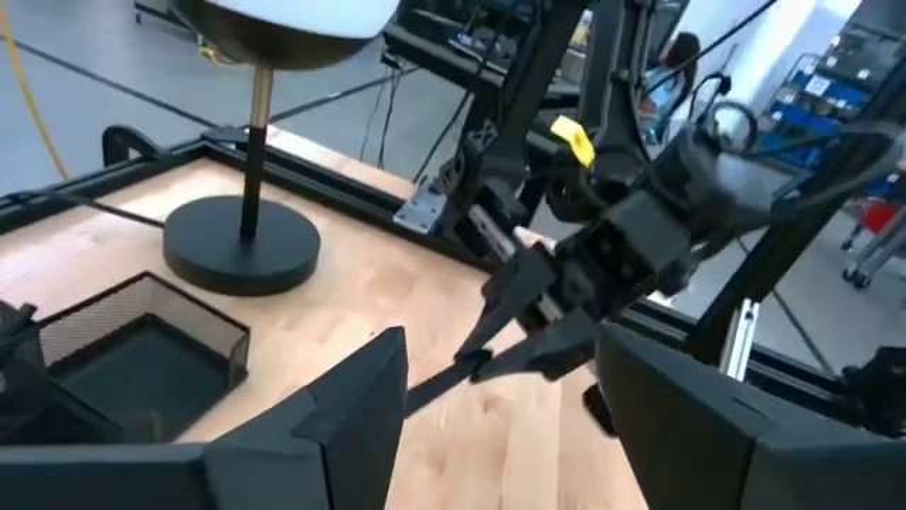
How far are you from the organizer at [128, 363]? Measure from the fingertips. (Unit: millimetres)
About 354 millimetres.

